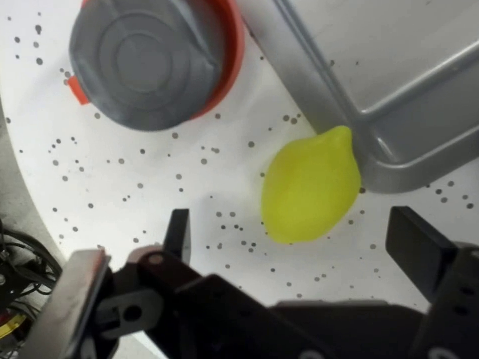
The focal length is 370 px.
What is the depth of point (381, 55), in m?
0.163
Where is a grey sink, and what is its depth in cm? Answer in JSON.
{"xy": [429, 124], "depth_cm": 17.2}
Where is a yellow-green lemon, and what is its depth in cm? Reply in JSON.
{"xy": [312, 187], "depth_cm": 15.0}
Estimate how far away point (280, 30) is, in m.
0.157
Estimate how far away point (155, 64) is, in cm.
10.7
